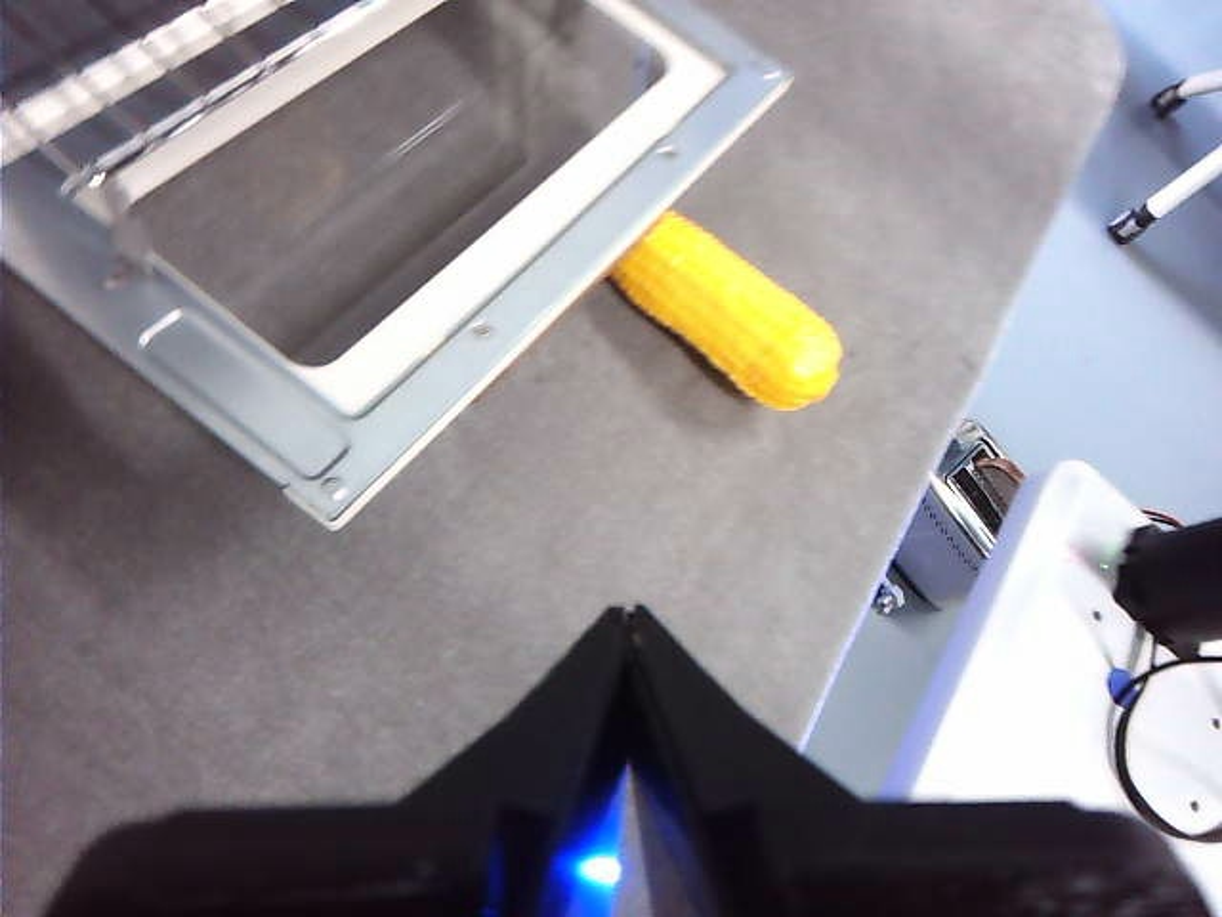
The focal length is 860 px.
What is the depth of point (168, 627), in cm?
29.3
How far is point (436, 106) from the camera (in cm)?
39.0
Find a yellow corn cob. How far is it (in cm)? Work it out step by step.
Location: (757, 333)
Opposite edges: (703, 351), (764, 275)
Size in pixels = √((764 - 703)² + (351 - 275)²) = 97 px
Actual size ≈ 4.2 cm
Distance from the camera = focal length × actual size / size in pixels = 860 × 4.2 / 97 = 37.2 cm
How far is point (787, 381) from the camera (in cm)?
37.7
